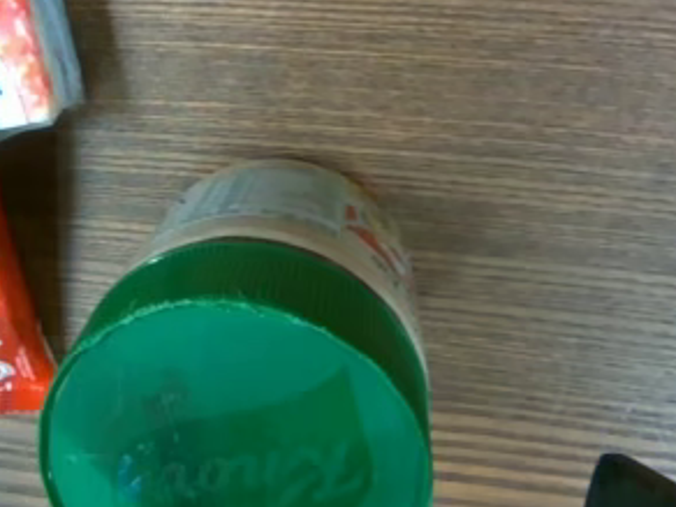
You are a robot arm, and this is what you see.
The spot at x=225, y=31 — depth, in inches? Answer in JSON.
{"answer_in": 7.0}
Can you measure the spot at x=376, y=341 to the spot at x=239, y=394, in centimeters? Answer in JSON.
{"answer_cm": 2.3}
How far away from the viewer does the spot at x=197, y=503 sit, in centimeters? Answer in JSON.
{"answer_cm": 12.5}
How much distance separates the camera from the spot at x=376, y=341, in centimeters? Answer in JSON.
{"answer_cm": 11.9}
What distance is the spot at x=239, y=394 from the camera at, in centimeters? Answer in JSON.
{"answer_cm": 11.7}
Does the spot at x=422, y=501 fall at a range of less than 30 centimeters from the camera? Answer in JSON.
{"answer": true}
